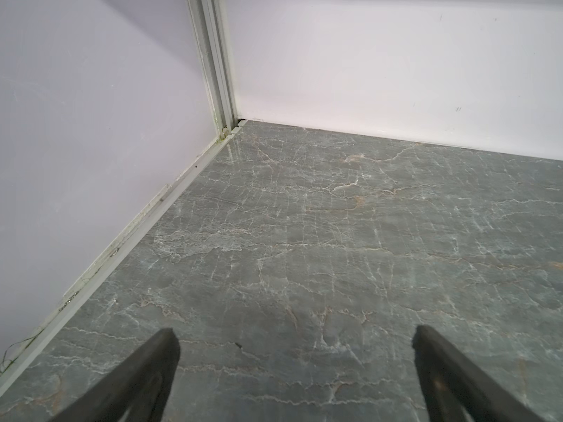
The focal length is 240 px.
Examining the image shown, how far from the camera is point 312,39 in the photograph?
1.188 ft

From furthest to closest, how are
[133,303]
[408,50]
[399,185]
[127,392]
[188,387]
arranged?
[408,50], [399,185], [133,303], [188,387], [127,392]

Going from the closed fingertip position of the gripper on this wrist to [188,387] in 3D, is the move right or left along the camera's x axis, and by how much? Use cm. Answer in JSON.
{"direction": "left", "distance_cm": 6.7}

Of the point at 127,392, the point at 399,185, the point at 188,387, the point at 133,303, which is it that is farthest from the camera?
the point at 399,185

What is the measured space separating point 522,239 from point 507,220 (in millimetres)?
25

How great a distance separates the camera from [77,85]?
0.23m

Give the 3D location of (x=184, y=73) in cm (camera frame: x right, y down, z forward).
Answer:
(-14.4, -19.1, 35.6)

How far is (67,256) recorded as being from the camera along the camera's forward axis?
9.84 inches

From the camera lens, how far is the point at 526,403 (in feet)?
0.49

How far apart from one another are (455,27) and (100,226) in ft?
1.64

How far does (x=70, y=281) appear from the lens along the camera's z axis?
0.26m

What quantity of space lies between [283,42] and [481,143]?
35.0 cm

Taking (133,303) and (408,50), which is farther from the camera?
(408,50)

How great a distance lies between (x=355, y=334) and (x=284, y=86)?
1.249 feet

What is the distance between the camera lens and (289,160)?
35.4 centimetres

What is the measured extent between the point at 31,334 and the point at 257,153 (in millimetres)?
305

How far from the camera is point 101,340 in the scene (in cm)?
19.4

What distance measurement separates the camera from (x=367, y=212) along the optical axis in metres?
0.27

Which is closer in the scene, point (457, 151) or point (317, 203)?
point (317, 203)

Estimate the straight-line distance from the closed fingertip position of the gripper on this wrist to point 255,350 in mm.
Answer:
103

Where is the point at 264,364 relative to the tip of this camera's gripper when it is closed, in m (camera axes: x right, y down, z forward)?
(-0.015, 0.056, 0.082)

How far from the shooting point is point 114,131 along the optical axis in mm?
273

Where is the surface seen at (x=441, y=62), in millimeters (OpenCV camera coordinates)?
(229, -199, 328)

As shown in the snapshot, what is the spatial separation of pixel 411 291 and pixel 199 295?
0.617 feet

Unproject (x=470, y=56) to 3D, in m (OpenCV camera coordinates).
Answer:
(0.262, -0.200, 0.314)

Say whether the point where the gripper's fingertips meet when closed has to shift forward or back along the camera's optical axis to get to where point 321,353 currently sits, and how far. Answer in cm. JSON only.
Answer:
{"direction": "forward", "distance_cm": 8.4}

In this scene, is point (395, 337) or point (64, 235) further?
point (64, 235)
